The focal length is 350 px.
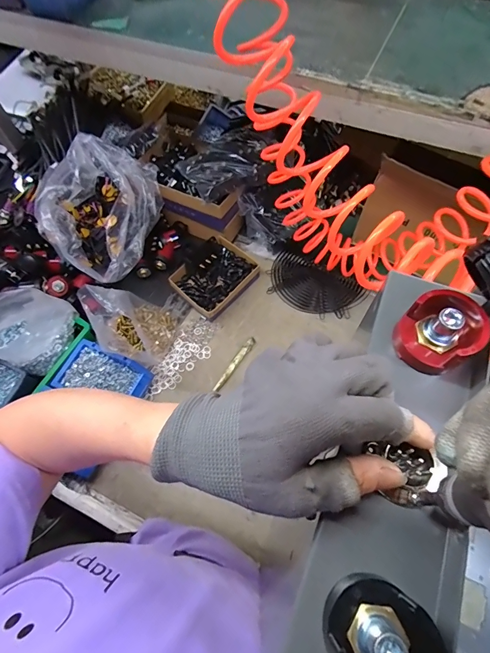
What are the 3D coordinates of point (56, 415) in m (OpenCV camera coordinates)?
(-0.144, 0.068, 0.268)

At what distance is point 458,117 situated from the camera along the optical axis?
18.38 inches

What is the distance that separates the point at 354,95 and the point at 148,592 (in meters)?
0.622

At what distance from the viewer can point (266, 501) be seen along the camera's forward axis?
0.574ft

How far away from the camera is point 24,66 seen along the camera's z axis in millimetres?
1232

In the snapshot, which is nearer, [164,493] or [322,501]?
[322,501]

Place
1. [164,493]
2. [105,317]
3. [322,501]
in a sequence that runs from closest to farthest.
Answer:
[322,501] < [164,493] < [105,317]

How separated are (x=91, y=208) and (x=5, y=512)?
69.4 cm

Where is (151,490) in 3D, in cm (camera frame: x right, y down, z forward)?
(-17.1, 29.9, 63.9)

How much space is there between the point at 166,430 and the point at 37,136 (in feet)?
3.402

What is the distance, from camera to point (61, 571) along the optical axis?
241 mm

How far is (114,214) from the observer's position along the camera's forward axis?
0.759 m

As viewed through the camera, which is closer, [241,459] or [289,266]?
[241,459]

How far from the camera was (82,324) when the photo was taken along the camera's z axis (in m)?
0.724

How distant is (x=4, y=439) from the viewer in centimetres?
28.0

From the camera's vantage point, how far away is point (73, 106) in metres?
0.889

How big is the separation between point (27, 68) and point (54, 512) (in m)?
1.429

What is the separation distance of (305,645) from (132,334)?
2.183 feet

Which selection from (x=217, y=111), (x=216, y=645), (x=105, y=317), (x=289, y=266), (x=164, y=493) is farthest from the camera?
(x=217, y=111)

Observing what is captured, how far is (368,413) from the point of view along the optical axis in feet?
0.580

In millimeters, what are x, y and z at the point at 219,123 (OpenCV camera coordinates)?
(-71, -562, 972)

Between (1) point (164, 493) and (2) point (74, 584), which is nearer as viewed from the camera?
(2) point (74, 584)

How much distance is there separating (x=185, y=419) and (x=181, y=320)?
0.601m
